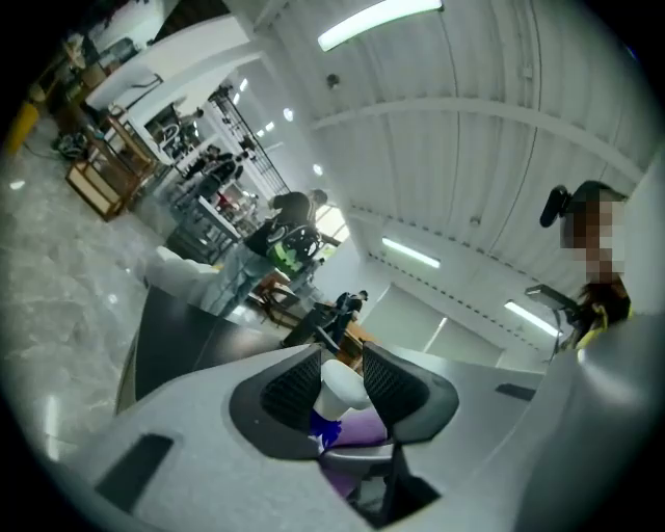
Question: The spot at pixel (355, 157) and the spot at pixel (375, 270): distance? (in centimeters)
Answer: 325.7 cm

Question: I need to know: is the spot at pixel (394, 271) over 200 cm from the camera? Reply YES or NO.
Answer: YES

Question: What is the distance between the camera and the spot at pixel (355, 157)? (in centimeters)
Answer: 226.1 cm

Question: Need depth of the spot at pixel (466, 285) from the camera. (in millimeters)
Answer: 2688 mm

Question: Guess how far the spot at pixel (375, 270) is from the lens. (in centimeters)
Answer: 476.5 cm

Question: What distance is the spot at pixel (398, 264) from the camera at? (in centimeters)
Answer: 418.9 cm

